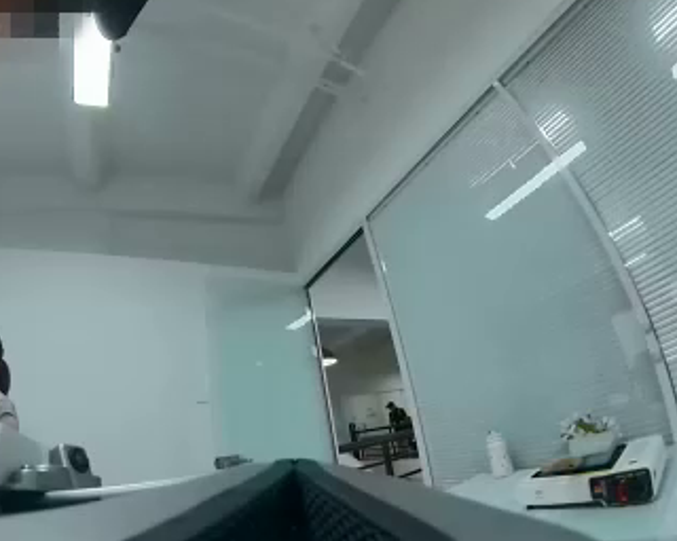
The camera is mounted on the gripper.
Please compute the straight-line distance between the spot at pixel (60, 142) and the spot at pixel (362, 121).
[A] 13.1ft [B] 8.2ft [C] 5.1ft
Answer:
[B]
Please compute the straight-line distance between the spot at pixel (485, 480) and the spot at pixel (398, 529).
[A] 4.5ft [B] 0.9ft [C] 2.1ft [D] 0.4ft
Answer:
[A]
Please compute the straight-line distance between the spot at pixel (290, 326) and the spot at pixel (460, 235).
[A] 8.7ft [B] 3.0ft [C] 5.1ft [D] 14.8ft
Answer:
[C]
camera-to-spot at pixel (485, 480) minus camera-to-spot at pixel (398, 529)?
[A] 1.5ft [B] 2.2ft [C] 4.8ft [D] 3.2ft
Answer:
[D]
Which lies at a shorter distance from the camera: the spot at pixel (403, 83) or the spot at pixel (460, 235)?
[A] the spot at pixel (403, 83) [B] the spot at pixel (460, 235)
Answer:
[B]
